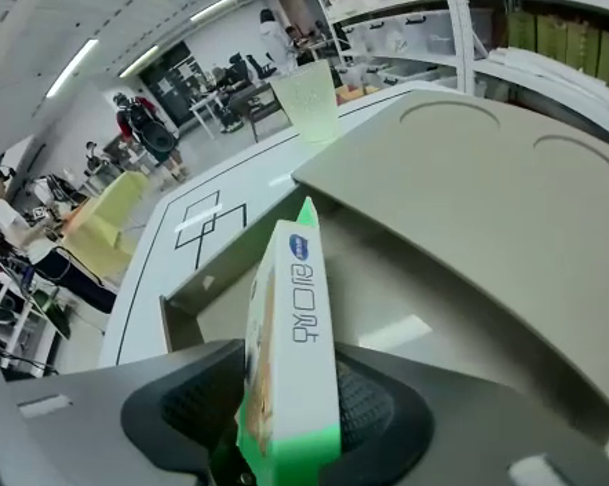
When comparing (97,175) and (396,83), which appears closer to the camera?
(396,83)

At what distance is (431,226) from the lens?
0.095 meters

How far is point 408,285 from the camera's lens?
0.403 feet

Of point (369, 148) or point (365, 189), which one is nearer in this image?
point (365, 189)

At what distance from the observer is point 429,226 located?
0.314ft

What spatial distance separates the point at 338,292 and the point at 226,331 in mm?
86

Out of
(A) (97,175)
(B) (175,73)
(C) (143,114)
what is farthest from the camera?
(B) (175,73)

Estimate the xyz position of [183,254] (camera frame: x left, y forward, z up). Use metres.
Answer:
(0.152, 0.237, -0.015)

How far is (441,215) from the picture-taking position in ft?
0.317

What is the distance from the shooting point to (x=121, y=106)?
72.31 inches

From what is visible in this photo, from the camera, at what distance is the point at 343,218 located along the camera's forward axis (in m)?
0.169

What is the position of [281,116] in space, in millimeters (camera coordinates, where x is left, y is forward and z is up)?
(322, 2957, 2003)

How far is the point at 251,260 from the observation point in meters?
0.163

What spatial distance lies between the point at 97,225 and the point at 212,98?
10.706 feet

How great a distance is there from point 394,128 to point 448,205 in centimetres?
8.9

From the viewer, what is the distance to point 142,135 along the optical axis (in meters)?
2.110

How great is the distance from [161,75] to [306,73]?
6.555m

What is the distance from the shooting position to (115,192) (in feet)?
3.875

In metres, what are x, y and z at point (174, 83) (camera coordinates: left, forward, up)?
(3.322, 3.998, 4.252)

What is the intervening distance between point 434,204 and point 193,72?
21.849 feet

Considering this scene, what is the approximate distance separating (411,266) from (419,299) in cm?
2.2

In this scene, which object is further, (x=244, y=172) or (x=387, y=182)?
(x=244, y=172)

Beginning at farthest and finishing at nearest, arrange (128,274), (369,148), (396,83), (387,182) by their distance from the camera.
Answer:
1. (396,83)
2. (128,274)
3. (369,148)
4. (387,182)
